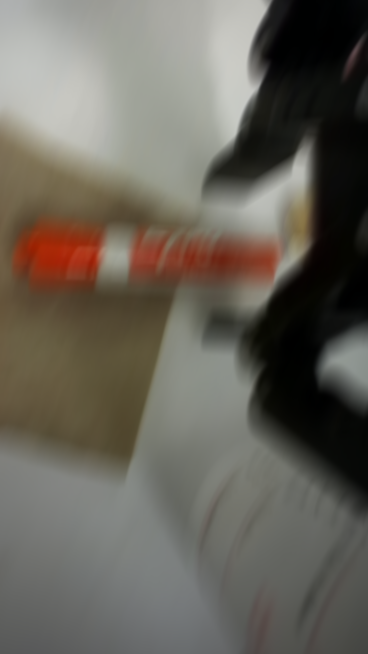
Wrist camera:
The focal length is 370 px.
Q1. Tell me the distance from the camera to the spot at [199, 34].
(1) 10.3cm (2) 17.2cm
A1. 2

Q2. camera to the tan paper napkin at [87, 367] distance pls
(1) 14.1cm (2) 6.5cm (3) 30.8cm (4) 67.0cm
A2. 1

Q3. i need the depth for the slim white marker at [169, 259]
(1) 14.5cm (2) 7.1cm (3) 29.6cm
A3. 1

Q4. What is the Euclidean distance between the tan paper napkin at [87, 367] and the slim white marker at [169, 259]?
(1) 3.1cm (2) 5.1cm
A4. 2

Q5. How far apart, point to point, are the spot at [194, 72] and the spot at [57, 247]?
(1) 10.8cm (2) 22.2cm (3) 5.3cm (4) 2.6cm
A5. 1

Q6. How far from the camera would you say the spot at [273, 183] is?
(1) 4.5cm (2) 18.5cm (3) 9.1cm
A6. 2

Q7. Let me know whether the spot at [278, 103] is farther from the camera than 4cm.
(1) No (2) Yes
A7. 2

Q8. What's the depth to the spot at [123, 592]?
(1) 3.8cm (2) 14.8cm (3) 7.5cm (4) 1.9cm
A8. 2

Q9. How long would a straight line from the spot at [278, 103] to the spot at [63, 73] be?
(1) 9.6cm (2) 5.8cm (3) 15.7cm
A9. 1

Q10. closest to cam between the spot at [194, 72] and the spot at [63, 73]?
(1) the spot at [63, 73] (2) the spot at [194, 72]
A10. 1

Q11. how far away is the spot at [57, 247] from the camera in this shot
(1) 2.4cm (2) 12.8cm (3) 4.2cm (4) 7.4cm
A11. 2

